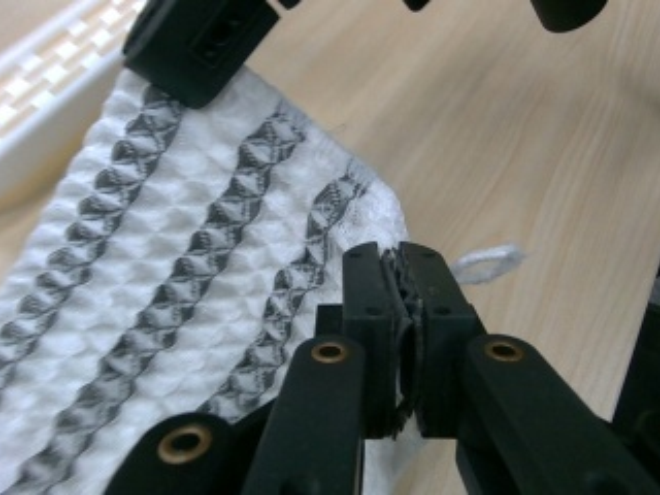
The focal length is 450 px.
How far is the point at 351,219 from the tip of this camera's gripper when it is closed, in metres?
0.04

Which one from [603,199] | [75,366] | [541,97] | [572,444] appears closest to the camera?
[572,444]

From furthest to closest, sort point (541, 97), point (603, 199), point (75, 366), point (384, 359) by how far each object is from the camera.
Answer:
point (541, 97)
point (603, 199)
point (75, 366)
point (384, 359)

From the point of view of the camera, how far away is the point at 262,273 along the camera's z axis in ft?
0.47

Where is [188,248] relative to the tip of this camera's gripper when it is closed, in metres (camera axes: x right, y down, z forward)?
(-0.059, -0.007, 0.029)

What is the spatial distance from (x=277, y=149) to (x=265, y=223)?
24 millimetres

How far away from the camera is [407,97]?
0.726 feet

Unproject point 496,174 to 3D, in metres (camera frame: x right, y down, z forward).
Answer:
(0.074, -0.033, 0.196)

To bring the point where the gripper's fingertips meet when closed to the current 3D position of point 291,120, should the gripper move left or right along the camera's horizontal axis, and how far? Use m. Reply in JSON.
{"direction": "left", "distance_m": 0.027}

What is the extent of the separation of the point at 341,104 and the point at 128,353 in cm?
14.9

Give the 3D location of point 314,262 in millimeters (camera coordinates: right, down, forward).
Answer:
(-5, 5, 147)

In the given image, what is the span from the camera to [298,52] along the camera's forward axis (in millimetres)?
241

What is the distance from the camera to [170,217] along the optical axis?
5.41 inches

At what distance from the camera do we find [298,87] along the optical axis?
0.23m

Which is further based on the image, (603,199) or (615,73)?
(615,73)

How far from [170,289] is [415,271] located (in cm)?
7.6

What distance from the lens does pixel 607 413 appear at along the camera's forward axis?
147 mm

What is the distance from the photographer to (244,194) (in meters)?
0.14

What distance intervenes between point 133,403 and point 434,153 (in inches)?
6.09

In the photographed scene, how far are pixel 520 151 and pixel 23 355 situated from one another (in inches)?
8.12

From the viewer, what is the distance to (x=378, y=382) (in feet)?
0.26

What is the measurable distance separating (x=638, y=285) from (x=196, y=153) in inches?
6.61

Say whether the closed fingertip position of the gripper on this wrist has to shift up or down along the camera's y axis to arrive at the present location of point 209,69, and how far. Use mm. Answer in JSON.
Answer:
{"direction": "up", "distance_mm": 54}

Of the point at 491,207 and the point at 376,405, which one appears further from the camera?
the point at 491,207

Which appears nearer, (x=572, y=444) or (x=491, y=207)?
(x=572, y=444)

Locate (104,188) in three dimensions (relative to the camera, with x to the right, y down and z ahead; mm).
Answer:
(-64, -17, 131)

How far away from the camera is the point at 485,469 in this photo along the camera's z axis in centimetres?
6.7
